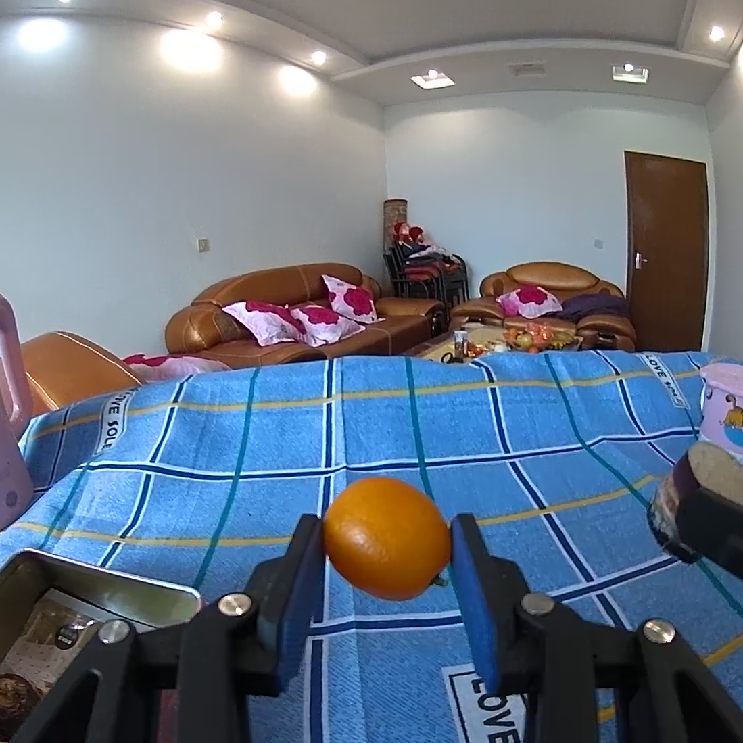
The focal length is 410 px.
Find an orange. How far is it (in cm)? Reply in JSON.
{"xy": [385, 533], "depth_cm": 10.9}
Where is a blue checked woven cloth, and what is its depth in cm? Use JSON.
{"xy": [385, 738], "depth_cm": 13.4}
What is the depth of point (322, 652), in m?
0.178
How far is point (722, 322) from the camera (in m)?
2.981
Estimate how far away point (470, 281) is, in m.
4.123
